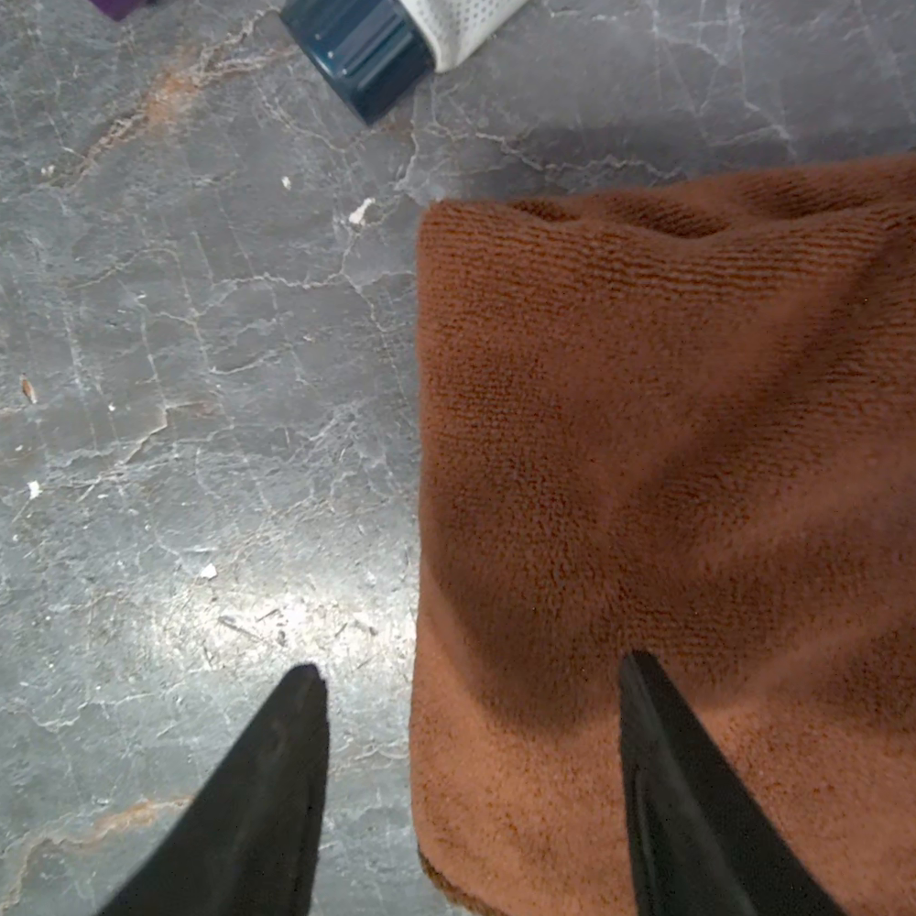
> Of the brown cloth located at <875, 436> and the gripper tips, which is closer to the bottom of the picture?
The gripper tips.
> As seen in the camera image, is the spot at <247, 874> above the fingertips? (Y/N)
N.
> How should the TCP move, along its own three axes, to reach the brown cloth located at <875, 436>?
73 mm to the right, 28 mm up, 33 mm forward.
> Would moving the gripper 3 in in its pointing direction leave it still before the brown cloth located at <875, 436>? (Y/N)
N
